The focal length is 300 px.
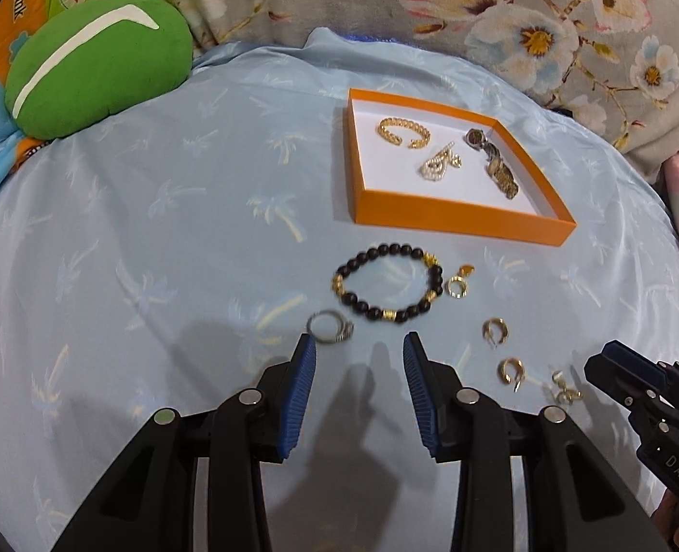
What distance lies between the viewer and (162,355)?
133mm

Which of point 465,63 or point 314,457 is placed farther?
point 465,63

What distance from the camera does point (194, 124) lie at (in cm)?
26.7

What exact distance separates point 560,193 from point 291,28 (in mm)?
492

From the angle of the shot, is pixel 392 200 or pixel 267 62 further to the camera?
pixel 267 62

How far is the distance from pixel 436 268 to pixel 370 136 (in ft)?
0.585

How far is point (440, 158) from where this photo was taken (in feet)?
0.862

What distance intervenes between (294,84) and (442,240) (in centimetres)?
31.0

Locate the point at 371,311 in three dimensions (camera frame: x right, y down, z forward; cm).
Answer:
(1.8, 2.0, 16.2)

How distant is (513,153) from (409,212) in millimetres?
217

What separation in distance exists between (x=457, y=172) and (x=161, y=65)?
0.456 m

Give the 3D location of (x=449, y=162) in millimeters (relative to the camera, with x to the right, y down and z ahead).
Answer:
(114, -118, 279)

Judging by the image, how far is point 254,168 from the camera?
232mm

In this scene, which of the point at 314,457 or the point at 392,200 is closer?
the point at 314,457

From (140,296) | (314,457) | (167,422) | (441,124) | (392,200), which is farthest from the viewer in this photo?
(441,124)

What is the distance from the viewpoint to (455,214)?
198mm

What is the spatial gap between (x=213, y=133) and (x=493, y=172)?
298 mm

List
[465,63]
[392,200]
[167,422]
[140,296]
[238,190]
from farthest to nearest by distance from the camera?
1. [465,63]
2. [238,190]
3. [392,200]
4. [140,296]
5. [167,422]

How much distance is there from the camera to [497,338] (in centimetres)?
16.5

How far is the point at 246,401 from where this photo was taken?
0.254 ft

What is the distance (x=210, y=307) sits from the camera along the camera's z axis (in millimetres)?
154

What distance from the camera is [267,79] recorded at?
343 millimetres

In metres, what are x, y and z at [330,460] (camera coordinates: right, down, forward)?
(-0.005, 0.084, 0.117)
